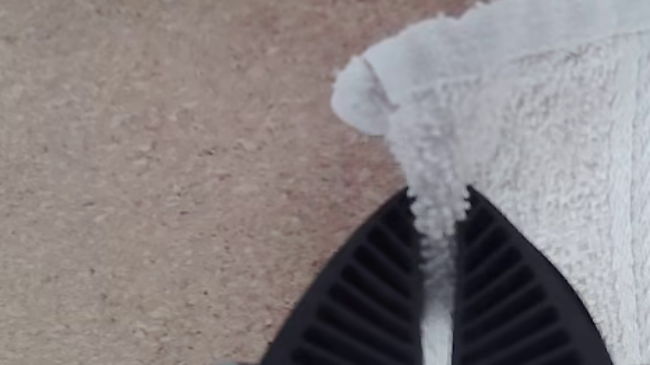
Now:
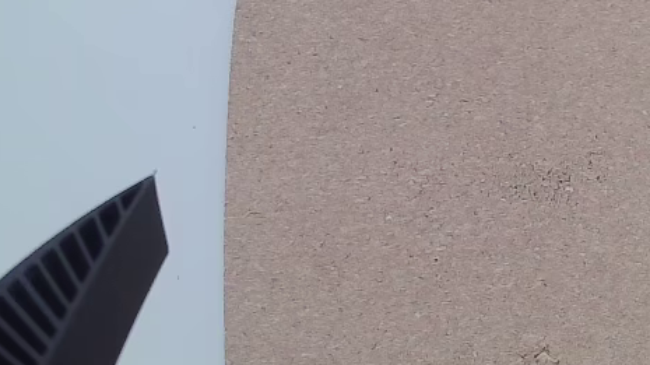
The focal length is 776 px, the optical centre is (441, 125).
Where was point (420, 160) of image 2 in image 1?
[144, 289]
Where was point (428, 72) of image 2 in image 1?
[129, 93]
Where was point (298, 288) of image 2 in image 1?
out of view
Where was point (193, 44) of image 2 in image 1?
out of view
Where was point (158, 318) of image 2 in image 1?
out of view
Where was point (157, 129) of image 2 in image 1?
out of view
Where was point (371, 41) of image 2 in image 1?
[22, 41]
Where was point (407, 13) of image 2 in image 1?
out of view
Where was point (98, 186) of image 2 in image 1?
out of view
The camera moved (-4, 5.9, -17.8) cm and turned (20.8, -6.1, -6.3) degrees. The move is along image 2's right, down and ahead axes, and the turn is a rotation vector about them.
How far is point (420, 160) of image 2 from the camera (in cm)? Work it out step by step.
Same point in image 1: (144, 289)
Lens distortion: too large to triangulate
Depth by eye: about 29.9 cm
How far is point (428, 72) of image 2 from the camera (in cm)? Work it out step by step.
Same point in image 1: (129, 93)
Lens distortion: too large to triangulate
Depth by eye: about 31.2 cm
